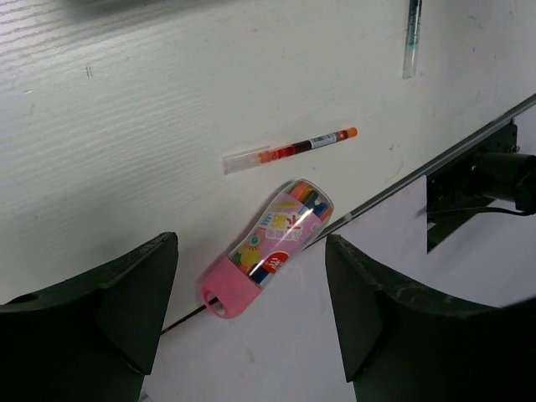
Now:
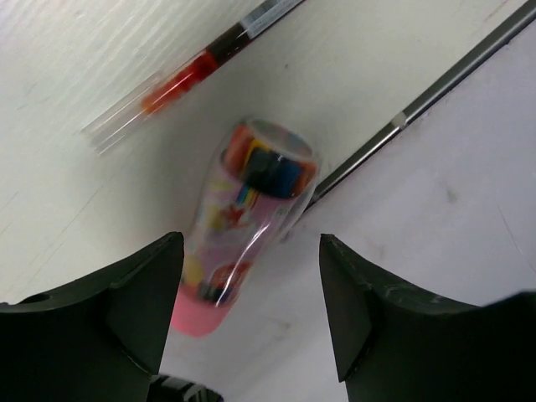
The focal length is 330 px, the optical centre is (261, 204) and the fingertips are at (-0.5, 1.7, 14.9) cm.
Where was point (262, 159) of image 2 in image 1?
[315, 196]
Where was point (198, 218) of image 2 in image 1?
[258, 223]
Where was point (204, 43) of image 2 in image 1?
[292, 142]
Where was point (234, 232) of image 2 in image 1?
[290, 231]
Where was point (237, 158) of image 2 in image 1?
[300, 193]
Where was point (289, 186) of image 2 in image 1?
[322, 214]
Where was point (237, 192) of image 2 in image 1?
[300, 208]
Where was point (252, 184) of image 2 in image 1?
[308, 206]
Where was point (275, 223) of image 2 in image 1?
[308, 234]
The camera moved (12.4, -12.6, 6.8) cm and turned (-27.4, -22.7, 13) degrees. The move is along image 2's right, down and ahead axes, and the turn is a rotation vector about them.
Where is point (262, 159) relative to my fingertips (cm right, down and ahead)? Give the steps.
Same point in image 1: (315, 196)
Lens distortion: small
With the camera's turn undone = (315, 196) rotated by (27.4, 22.7, -13) degrees = (465, -33)
Parallax in x = 465 - 262 = 203 px
Pixels from centre = 465 - 261 = 204 px
Depth = (focal length * move right - pixels from centre * move ahead) / parallax = (330 * 12.4 - 204 * 6.8) / 203 = (4092 - 1387.2) / 203 = 2704.8 / 203 = 13.3 cm
Right of the camera = (x - centre x) * depth / focal length = (262 - 261) * 13.3 / 330 = 0.0 cm
Down from the camera = (y - centre y) * depth / focal length = (159 - 204) * 13.3 / 330 = -1.8 cm
Offset = (right, down, depth) - fingertips = (0.0, -1.8, 13.3) - (-0.5, 1.7, 14.9) = (0.5, -3.5, -1.6) cm
Between the fingers? no
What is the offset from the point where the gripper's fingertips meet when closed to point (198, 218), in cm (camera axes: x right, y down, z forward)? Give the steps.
Same point in image 1: (258, 223)
Lens distortion: small
With the camera's turn undone = (258, 223) rotated by (27.4, 22.7, -13) degrees = (388, 33)
Parallax in x = 388 - 198 = 190 px
Pixels from centre = 388 - 261 = 127 px
Depth = (focal length * move right - pixels from centre * move ahead) / parallax = (330 * 12.4 - 127 * 6.8) / 190 = (4092 - 863.6) / 190 = 3228.4 / 190 = 17.0 cm
Right of the camera = (x - centre x) * depth / focal length = (198 - 261) * 17.0 / 330 = -3.2 cm
Down from the camera = (y - centre y) * depth / focal length = (218 - 204) * 17.0 / 330 = 0.7 cm
Offset = (right, down, depth) - fingertips = (-3.2, 0.7, 17.0) - (-0.5, 1.7, 14.9) = (-2.7, -1.0, 2.1) cm
Between the fingers? no
